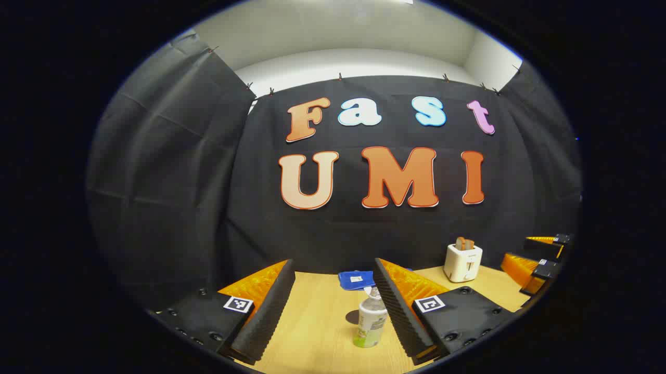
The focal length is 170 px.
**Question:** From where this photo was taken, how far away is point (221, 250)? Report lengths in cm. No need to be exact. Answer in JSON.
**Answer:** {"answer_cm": 68}

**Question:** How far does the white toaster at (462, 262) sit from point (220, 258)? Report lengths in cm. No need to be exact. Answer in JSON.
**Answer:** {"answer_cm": 111}

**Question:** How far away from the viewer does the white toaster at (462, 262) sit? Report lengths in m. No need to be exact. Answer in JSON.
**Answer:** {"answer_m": 0.43}

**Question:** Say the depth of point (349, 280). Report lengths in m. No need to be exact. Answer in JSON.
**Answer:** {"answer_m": 0.60}

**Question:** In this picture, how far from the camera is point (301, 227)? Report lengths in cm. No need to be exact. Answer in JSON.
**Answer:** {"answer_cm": 74}

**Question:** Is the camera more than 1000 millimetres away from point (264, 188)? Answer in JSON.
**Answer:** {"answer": false}

